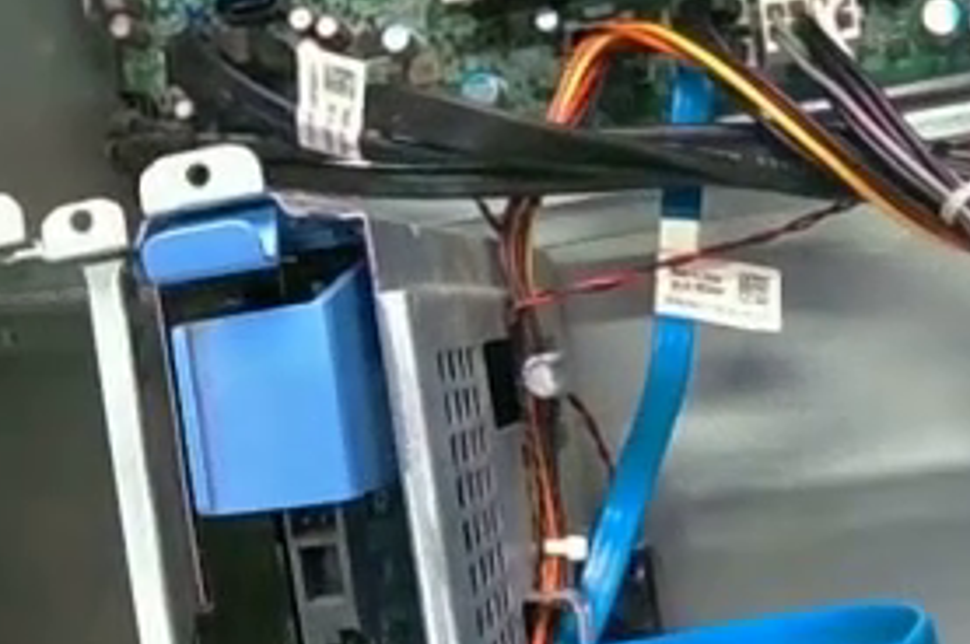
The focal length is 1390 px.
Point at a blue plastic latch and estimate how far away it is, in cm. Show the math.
Pixel: (285, 404)
Endpoints: (179, 409), (384, 380)
Size in the image = √((384 - 179)² + (409 - 380)²) = 207 px
True size ≈ 2.8 cm
Depth = focal length · true size / size in the image = 1390 · 2.8 / 207 = 18.8 cm
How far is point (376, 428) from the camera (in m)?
0.190
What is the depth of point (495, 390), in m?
0.242
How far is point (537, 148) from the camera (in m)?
0.251
